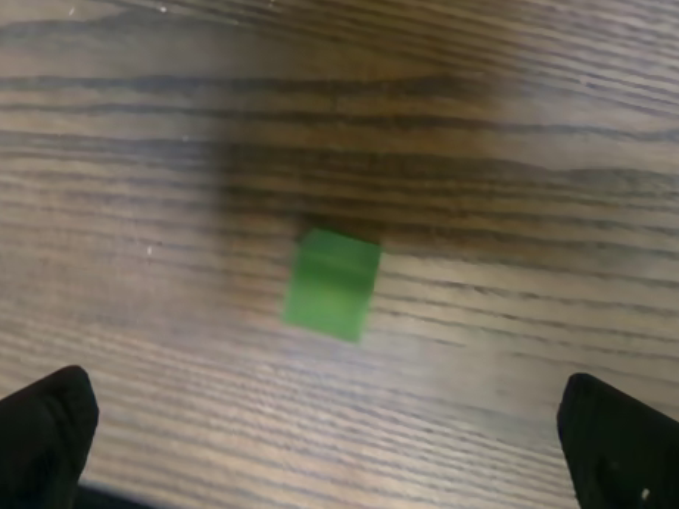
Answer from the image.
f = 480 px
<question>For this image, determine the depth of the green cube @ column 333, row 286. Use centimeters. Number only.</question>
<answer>14.6</answer>
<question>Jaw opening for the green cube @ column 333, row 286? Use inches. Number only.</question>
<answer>1.0</answer>
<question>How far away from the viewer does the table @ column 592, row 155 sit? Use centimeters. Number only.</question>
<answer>14.9</answer>
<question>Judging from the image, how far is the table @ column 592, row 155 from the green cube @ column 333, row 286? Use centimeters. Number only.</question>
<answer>9.0</answer>
